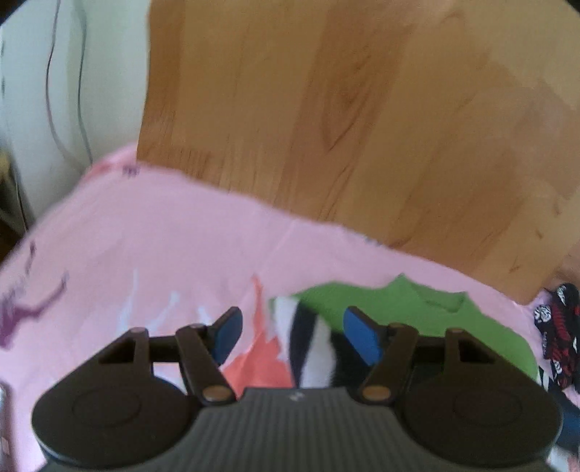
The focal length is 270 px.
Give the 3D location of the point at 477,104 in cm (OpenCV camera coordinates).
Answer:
(21.1, -17.2, 23.2)

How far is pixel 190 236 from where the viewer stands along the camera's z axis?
27.8 cm

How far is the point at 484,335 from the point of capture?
280 millimetres

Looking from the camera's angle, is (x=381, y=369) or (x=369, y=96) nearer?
(x=381, y=369)

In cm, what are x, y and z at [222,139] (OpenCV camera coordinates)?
(-10.0, -14.5, 32.4)

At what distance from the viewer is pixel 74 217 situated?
239 mm

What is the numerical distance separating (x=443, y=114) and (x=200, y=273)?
322 millimetres

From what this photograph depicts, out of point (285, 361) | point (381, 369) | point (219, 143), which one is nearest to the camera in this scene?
point (381, 369)

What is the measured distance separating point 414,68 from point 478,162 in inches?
5.57

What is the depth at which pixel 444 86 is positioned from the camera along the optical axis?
0.764ft

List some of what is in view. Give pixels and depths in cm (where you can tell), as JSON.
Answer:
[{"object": "dark patterned cloth", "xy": [558, 327]}, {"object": "wooden floor", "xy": [326, 109], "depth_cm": 28.4}, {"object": "green garment", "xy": [417, 309], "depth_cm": 27.9}]

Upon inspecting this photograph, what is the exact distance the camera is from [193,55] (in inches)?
9.98

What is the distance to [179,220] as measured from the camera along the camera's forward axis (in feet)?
0.947

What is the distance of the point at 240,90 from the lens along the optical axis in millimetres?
281

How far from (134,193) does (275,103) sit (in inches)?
8.25

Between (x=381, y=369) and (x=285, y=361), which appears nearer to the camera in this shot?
(x=381, y=369)

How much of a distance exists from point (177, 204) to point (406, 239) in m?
0.314

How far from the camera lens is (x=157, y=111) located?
302 mm
